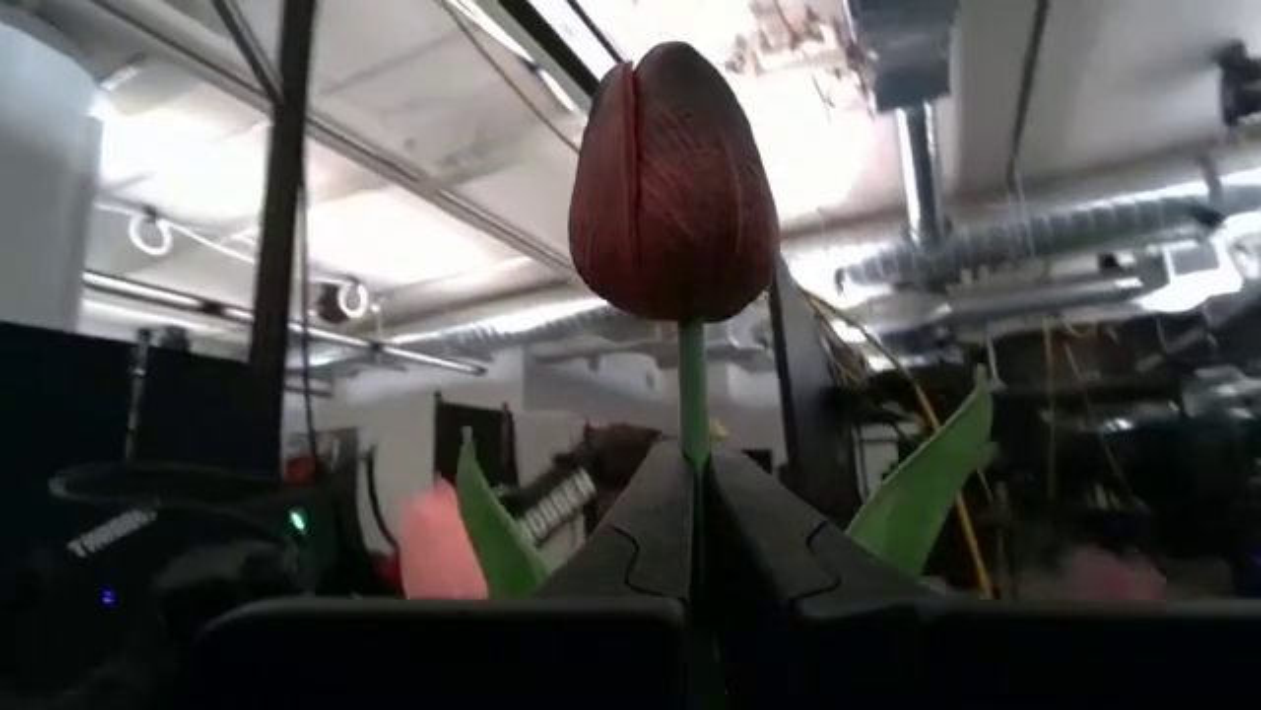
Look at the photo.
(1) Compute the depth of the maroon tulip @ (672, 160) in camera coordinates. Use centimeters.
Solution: 10.1 cm from the camera.
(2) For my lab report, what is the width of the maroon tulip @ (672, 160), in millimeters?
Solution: Approximately 33 mm.
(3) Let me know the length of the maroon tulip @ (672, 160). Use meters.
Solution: 0.047 m end to end.
